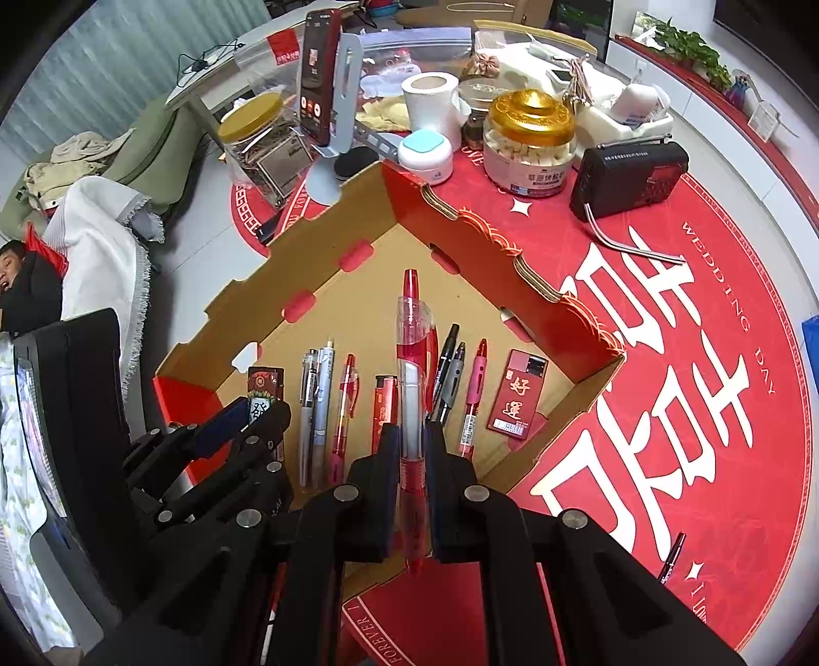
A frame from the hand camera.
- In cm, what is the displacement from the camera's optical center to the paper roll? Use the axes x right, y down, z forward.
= (2.5, -26.5, 27.1)
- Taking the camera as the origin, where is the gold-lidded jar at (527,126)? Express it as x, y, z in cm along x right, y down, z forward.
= (10.7, -20.9, 22.7)
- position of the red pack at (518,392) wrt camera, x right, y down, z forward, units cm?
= (8.4, 3.4, 24.0)
